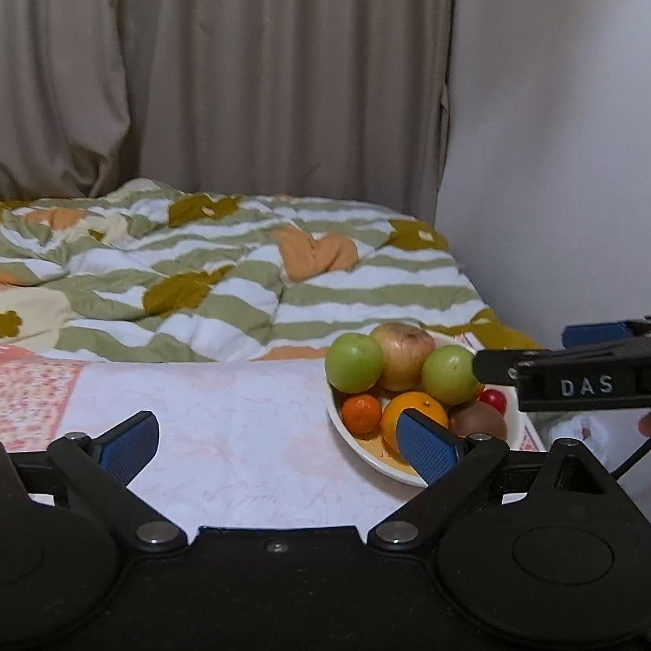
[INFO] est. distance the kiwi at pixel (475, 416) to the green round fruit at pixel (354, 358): 12.3 cm
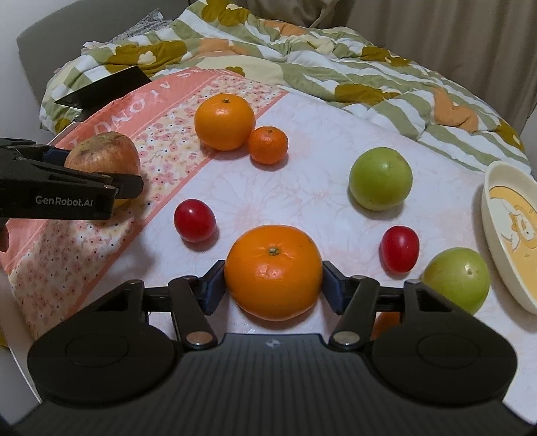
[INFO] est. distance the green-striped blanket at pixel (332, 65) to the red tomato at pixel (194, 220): 78.2 cm
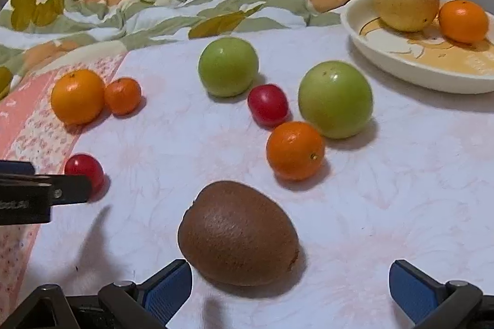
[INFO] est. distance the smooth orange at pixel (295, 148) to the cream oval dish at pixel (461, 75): 14.8 cm
